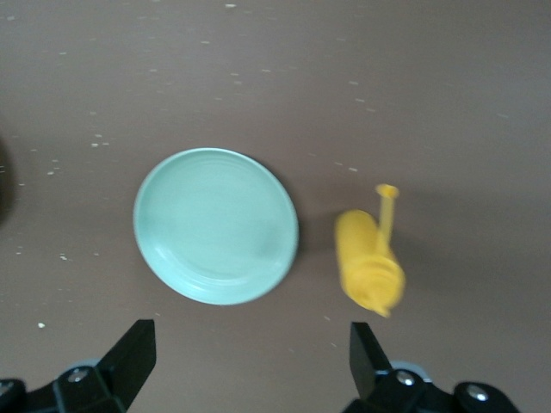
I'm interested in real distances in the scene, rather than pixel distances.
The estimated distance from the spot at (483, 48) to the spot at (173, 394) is 0.611 m.
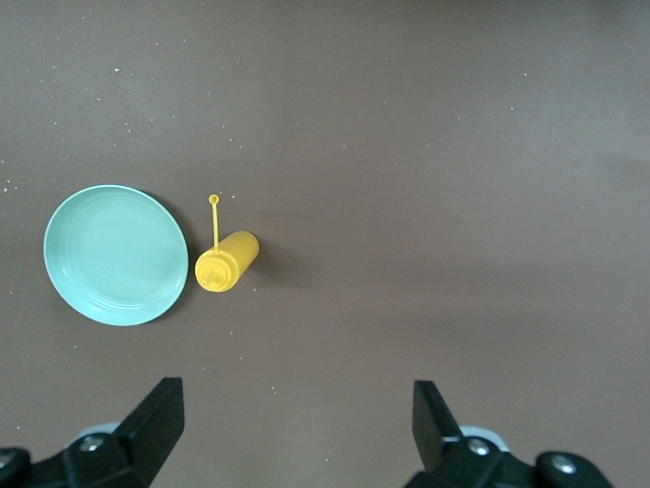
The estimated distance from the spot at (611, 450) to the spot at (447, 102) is 0.607 m.
